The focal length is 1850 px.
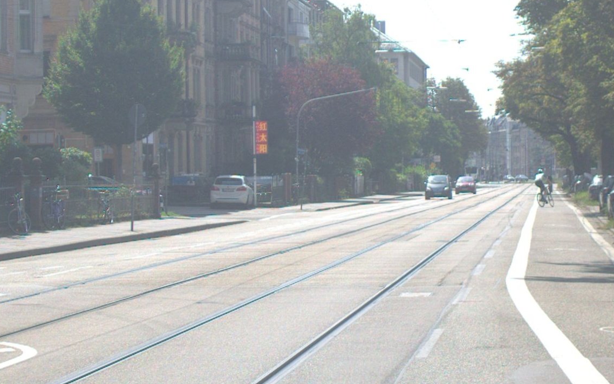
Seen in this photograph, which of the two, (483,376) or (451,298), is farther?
(451,298)

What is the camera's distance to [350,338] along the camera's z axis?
1675 centimetres

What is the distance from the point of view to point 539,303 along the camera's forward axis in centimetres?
2088

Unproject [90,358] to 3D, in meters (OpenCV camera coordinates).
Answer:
(-1.79, 1.38, 15.31)

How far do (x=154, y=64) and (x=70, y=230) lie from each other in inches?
962

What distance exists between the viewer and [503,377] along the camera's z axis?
13527mm

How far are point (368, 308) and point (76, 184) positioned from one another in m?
31.1

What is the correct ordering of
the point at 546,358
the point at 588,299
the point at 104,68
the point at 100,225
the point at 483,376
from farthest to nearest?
the point at 104,68, the point at 100,225, the point at 588,299, the point at 546,358, the point at 483,376

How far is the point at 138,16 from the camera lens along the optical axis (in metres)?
72.4

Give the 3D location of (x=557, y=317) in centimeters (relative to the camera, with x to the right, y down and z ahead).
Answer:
(256, 128, 1908)

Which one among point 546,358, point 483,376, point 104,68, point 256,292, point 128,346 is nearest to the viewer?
point 483,376

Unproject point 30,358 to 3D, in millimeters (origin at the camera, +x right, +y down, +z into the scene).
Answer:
(-2315, 1389, 15427)

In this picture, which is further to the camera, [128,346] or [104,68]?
[104,68]

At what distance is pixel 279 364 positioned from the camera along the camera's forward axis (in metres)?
14.8

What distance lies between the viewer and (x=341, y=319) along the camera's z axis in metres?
19.1

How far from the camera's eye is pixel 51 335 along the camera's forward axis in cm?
1778

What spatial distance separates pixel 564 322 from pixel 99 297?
690 cm

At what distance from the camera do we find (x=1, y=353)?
1580 cm

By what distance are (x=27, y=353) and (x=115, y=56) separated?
5617 centimetres

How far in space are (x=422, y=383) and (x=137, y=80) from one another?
5829cm

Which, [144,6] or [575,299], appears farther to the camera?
[144,6]

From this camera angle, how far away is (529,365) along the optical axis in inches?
568

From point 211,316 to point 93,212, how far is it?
32.9 metres
